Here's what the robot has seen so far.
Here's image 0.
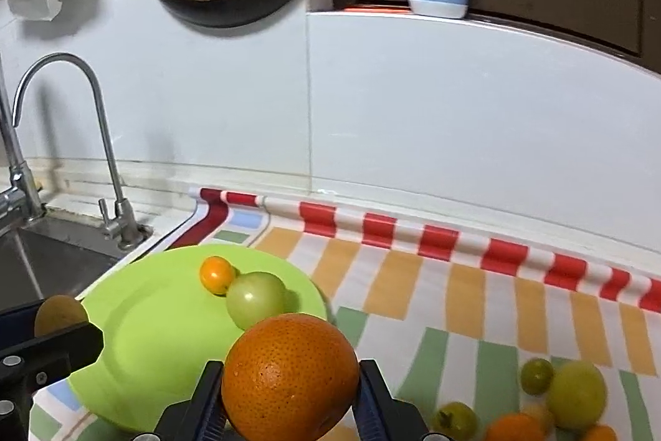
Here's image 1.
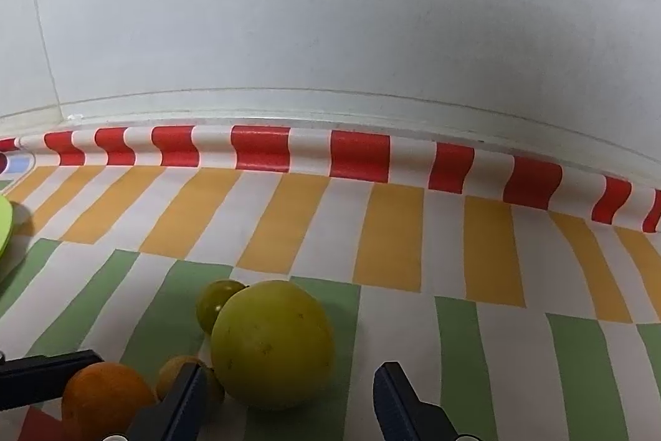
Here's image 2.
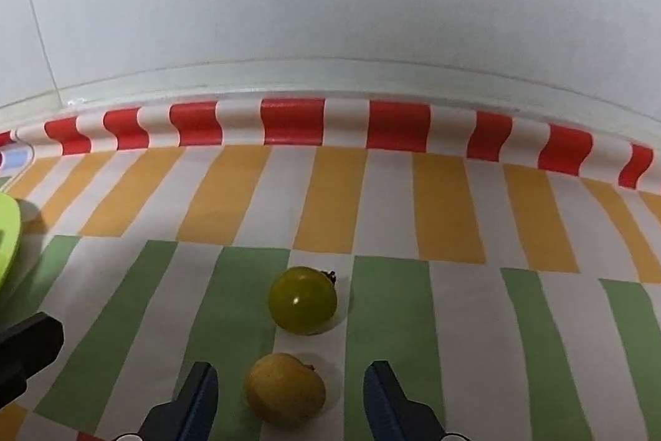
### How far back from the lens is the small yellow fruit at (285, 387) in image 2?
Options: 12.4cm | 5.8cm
12.4cm

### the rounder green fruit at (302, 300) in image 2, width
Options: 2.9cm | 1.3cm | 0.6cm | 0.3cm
2.9cm

